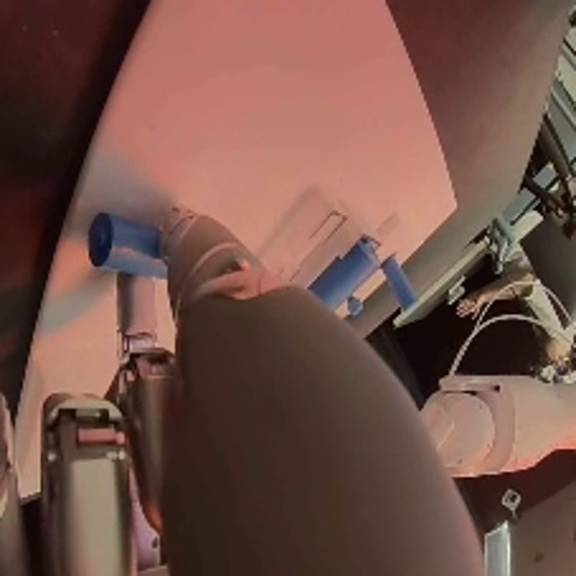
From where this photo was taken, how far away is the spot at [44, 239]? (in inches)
3.6
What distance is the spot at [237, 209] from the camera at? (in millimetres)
141
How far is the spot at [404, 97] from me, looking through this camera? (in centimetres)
15.7
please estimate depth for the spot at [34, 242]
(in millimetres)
88
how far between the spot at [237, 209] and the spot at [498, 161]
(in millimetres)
372
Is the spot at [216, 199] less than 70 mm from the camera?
No
